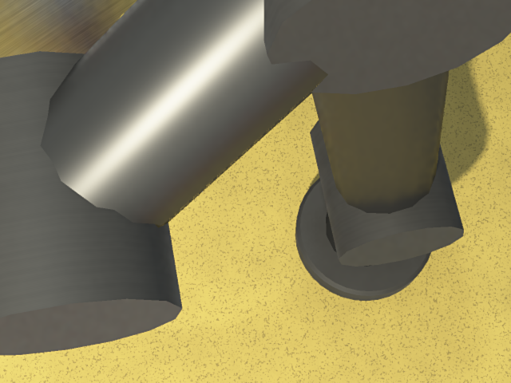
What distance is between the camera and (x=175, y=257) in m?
0.894

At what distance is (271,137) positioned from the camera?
93.7 cm

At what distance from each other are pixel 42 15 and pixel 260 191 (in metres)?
0.320

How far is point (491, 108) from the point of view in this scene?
947 mm

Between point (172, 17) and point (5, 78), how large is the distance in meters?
0.088

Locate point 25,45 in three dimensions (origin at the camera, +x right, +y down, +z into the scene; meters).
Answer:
(-0.197, -0.125, 0.718)

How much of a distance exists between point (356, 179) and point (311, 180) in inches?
12.59

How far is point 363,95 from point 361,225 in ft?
0.823

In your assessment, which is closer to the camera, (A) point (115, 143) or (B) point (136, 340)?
(A) point (115, 143)

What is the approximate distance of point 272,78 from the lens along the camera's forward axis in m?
0.348

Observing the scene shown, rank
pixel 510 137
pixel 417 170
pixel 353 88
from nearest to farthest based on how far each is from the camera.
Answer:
pixel 353 88, pixel 417 170, pixel 510 137

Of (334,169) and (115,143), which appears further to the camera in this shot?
(334,169)

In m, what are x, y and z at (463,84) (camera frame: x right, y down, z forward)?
(0.237, -0.122, 0.956)

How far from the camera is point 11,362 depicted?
86.0cm

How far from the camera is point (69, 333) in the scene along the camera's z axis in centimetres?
40.8

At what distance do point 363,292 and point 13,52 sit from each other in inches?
16.03

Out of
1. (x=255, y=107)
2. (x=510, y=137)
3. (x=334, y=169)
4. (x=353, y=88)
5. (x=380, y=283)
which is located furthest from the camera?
(x=510, y=137)

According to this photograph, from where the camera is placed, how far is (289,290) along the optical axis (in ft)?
2.895

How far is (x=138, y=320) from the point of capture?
0.408 meters

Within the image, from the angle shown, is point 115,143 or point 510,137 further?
point 510,137

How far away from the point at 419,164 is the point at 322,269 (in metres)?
0.293

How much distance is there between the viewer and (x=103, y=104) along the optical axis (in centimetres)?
35.7

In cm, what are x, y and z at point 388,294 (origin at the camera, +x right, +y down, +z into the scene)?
(13.7, 10.6, 86.2)
